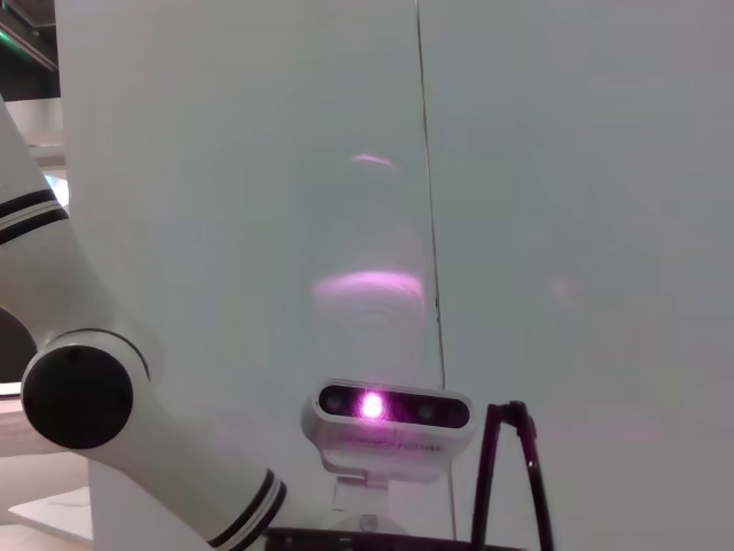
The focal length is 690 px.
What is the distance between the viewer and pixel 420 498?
2.618ft

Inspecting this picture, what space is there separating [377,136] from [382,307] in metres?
0.191

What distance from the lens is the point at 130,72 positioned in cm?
78.4

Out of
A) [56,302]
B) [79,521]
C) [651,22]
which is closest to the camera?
[56,302]

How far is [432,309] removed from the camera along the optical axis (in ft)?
2.548

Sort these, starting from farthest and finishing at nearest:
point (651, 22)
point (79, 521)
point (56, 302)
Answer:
point (79, 521) → point (651, 22) → point (56, 302)

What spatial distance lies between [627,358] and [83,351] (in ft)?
1.912

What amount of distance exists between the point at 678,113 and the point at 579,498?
434mm

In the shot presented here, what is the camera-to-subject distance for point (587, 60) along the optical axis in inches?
29.67

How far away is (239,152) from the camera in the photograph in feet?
2.560

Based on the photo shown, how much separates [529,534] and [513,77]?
0.510 m

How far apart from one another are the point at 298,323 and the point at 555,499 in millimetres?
348

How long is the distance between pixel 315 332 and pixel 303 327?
1.5cm

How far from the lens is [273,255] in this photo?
2.570ft

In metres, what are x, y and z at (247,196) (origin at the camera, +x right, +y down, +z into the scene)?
(-0.144, -0.090, 0.782)

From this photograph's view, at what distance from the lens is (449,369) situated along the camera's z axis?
2.559 feet

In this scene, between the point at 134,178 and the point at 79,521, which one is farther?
the point at 79,521

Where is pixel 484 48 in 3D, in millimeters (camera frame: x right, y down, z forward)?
(119, -248, 759)

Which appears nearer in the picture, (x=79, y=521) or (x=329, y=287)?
(x=329, y=287)

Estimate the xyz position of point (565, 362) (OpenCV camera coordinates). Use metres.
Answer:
(0.212, 0.094, 0.772)

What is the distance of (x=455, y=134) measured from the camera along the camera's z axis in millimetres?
766

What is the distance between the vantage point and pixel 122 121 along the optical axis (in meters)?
0.787

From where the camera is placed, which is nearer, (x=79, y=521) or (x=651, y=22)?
(x=651, y=22)
